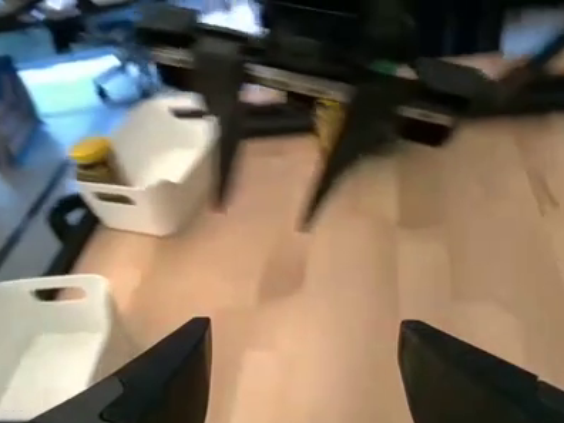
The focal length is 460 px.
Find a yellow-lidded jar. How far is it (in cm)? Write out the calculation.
Pixel: (94, 158)
Edge pixels: (87, 138), (101, 183)
Apparent span = √((101 − 87)² + (183 − 138)²) = 47 px
True span ≈ 5.5 cm
Depth = focal length × true span / apparent span = 460 × 5.5 / 47 = 53.8 cm
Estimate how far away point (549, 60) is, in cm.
52.7
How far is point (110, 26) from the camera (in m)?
2.71
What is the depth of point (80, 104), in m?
3.03
